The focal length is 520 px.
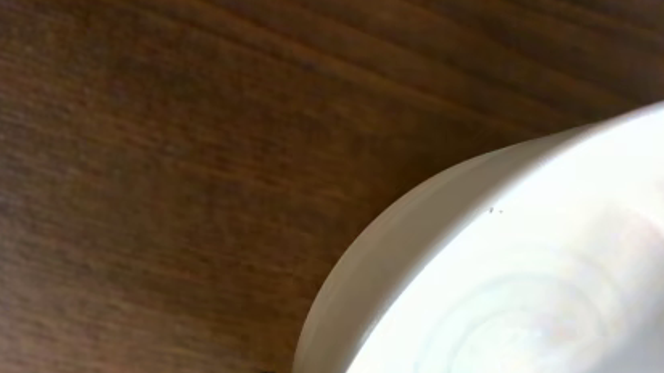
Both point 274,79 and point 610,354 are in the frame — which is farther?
point 610,354

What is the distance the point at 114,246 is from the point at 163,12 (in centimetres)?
4.4

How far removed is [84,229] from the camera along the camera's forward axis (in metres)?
0.095

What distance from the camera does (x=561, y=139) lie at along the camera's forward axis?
0.108 m

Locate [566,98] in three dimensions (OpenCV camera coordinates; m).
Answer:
(0.047, -0.017, 0.108)

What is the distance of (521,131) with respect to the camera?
0.108 meters

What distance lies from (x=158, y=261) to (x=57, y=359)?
0.096 ft

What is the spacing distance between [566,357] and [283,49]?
9.2 cm

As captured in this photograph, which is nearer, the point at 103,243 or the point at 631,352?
the point at 103,243

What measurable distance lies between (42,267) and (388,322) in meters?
0.070

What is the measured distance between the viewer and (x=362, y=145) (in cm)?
10.2

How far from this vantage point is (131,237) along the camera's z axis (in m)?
0.097

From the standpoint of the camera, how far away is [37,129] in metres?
0.091

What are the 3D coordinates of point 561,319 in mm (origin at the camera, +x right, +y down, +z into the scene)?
(50, 29, 117)

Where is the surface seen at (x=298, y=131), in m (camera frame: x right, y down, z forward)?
(-0.007, -0.010, 0.099)

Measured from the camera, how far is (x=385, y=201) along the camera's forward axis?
0.345 ft

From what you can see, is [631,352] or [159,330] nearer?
[159,330]

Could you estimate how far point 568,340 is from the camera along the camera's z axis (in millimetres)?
119

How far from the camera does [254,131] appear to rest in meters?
0.098
